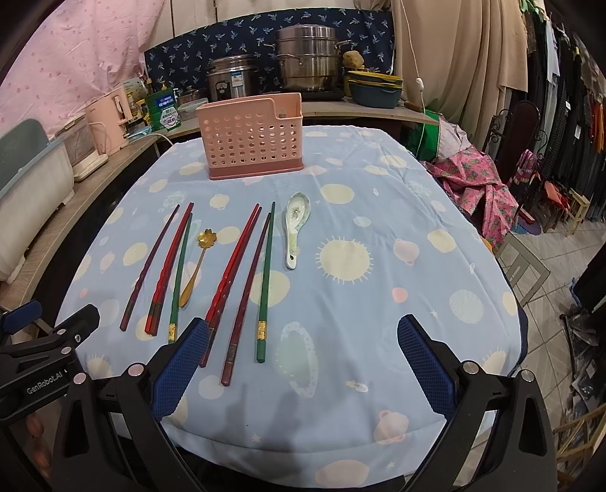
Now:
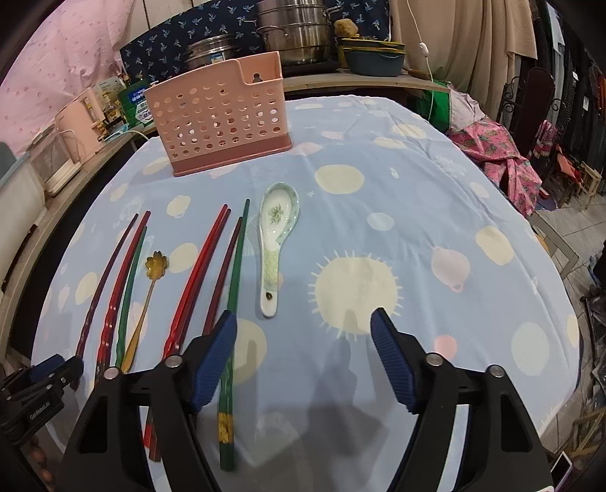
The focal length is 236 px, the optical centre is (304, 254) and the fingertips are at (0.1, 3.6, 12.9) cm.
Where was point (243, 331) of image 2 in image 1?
[274, 277]
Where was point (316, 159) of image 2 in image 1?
[321, 179]
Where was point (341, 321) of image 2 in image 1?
[335, 273]
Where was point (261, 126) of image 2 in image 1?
[283, 150]
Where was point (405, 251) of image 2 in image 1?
[376, 239]
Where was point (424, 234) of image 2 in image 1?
[390, 231]
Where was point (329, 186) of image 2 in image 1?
[330, 198]
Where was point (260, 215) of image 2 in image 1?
[285, 212]
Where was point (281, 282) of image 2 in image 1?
[299, 251]
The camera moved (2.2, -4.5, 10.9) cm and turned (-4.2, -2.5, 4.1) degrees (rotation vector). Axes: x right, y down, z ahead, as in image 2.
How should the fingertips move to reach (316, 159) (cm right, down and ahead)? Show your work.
Match in image 1: (321, 179)
Lens distortion: small
Without the rotation = (321, 179) rotated by (4.2, 2.5, -4.1) degrees = (326, 158)
Disparity in x = 326 - 316 = 10 px
Pixels from centre = 326 - 304 = 22 px
Depth = (focal length · move right - pixels from centre · move ahead) / disparity = (236 · 2.2 - 22 · 10.9) / 10 = (519.2 - 239.8) / 10 = 279.4 / 10 = 27.9 cm
Right of the camera ≈ 1.4 cm
Down from the camera ≈ -11.9 cm
From the fingertips = (right, down, depth) - fingertips = (1.4, -11.9, 27.9) - (0.1, 3.6, 12.9) = (1.3, -15.5, 15.0) cm
Would the fingertips close on that exact spot? no
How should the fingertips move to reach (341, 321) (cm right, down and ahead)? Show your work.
Match in image 1: (335, 273)
Lens distortion: small
Without the rotation = (335, 273) rotated by (4.2, 2.5, -4.1) degrees = (346, 253)
Disparity in y = 253 - 321 = -68 px
Pixels from centre = 253 - 254 = -1 px
Depth = (focal length · move down - pixels from centre · move ahead) / disparity = (236 · (-4.5) - (-1) · 10.9) / (-68) = (-1062 - (-10.9)) / (-68) = -1051.1 / (-68) = 15.5 cm
Right of the camera ≈ 2.5 cm
Down from the camera ≈ 4.6 cm
From the fingertips = (right, down, depth) - fingertips = (2.5, 4.6, 15.5) - (0.1, 3.6, 12.9) = (2.4, 1.0, 2.6) cm
Would the fingertips close on that exact spot? no
